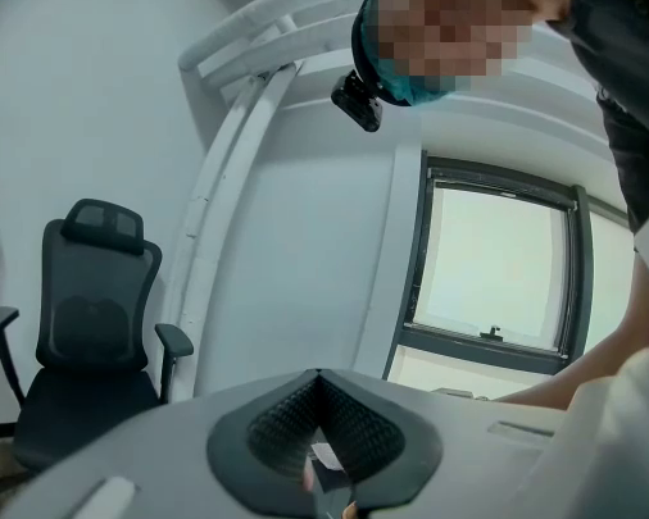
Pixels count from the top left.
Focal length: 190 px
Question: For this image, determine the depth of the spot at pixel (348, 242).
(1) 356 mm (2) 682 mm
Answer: 2

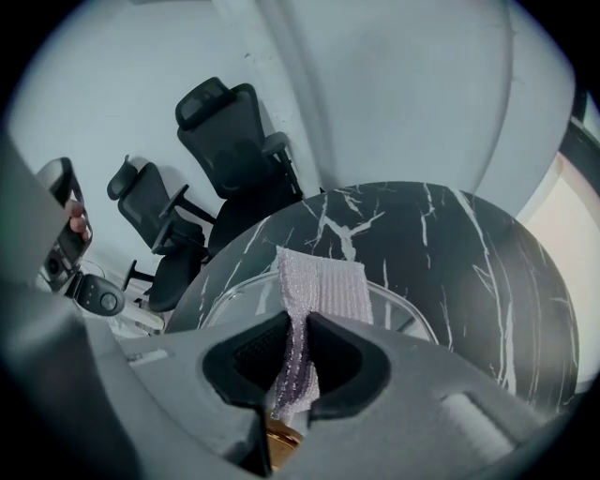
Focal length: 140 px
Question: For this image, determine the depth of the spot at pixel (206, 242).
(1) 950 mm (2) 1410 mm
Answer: 1

